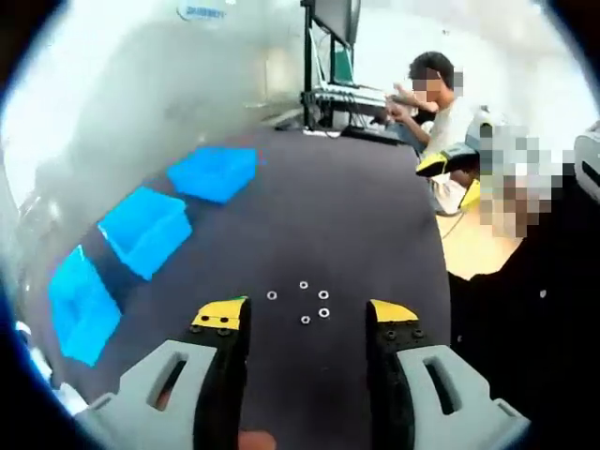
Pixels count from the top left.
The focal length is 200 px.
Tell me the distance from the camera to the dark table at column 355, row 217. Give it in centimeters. About 29.3 centimetres
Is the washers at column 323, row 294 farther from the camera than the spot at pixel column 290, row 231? No
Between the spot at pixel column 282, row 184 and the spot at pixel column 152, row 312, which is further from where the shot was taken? The spot at pixel column 282, row 184
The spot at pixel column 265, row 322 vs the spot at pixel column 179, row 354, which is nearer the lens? The spot at pixel column 179, row 354
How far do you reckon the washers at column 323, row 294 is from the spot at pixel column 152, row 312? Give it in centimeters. About 20.2 centimetres
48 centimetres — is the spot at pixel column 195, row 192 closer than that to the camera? Yes
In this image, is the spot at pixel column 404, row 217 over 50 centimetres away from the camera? No
